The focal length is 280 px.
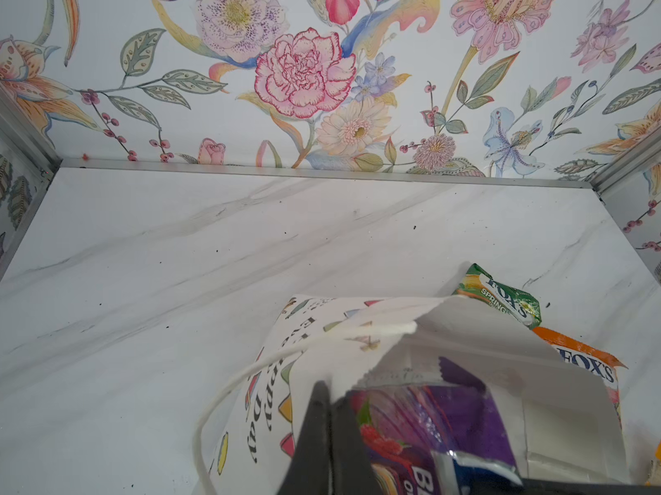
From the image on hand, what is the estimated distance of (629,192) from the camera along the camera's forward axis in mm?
644

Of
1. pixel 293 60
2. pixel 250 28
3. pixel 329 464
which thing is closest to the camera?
pixel 329 464

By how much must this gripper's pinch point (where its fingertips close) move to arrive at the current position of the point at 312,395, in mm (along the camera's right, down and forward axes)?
(-6, -6, -10)

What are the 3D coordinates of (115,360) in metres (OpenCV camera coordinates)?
(-0.265, 0.131, 0.345)

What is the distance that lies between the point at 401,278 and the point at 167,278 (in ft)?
1.17

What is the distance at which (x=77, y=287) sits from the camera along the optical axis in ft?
1.24

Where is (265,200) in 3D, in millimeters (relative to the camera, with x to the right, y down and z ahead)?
(-116, -79, 490)

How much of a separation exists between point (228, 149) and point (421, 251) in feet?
1.28

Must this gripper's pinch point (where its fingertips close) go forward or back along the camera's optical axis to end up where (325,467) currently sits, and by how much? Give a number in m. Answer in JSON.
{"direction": "back", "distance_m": 0.032}

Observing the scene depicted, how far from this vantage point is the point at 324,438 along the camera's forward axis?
0.233 feet

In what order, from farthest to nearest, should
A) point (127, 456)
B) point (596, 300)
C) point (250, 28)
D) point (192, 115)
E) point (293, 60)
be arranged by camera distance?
point (596, 300)
point (192, 115)
point (293, 60)
point (250, 28)
point (127, 456)

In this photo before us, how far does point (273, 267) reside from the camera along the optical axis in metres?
0.43

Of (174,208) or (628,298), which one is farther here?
(628,298)

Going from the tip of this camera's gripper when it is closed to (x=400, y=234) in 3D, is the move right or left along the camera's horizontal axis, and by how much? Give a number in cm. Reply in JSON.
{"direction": "right", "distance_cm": 12.5}

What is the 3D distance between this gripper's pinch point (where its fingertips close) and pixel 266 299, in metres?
0.33

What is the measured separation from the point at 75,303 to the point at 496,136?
76.8 cm

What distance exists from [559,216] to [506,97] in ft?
0.88

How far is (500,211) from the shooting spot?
564mm

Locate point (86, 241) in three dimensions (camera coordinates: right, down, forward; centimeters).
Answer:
(-35.9, -0.9, 40.9)

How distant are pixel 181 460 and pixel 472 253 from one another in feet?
1.67

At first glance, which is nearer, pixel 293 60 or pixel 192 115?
pixel 293 60

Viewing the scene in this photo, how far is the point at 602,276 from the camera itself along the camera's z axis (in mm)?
525

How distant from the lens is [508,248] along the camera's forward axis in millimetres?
522

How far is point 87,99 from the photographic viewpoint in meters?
0.41

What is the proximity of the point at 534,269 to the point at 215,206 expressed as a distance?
57.8 cm

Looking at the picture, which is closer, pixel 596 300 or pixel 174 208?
pixel 174 208

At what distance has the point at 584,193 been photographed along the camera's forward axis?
637 millimetres
